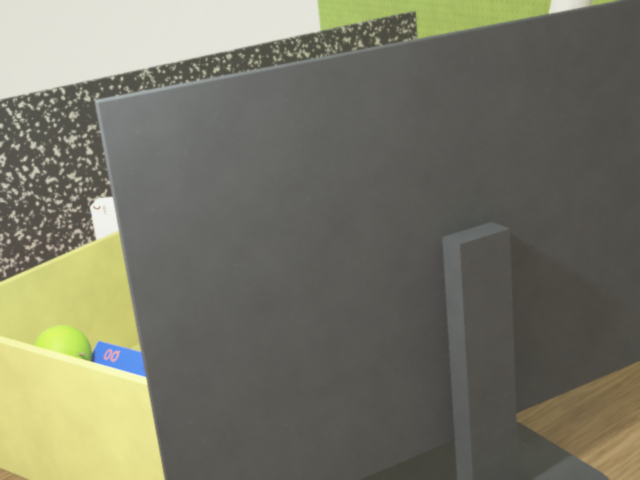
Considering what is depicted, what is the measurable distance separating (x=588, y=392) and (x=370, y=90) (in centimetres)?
52.9

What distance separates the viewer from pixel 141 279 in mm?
697

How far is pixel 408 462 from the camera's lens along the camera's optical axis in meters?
0.981

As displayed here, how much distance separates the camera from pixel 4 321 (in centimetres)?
115.0

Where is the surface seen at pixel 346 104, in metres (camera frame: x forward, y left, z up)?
(0.746, -0.021, 0.108)

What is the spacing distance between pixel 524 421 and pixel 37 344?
0.546 m

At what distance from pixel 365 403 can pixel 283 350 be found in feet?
0.345

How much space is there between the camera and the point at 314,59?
0.724 metres

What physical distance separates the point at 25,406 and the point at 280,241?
410 mm

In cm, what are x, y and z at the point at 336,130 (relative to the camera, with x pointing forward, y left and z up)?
(74.8, -1.3, 8.7)

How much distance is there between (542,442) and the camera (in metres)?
0.990

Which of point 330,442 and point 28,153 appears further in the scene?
point 28,153

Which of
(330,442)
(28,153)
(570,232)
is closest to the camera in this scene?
(330,442)

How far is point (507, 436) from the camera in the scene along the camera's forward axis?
893 mm

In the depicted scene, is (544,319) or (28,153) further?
(28,153)

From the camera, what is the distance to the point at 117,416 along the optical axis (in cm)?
89.9

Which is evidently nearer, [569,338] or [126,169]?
[126,169]

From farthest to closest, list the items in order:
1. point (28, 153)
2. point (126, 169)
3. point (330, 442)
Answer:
point (28, 153) > point (330, 442) > point (126, 169)

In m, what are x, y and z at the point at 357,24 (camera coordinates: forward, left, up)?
(2.118, -0.084, 0.485)

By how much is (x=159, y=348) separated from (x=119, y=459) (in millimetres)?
254

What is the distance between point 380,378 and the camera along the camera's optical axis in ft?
2.732

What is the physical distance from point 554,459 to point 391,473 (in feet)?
0.547

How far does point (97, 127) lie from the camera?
174.9 centimetres
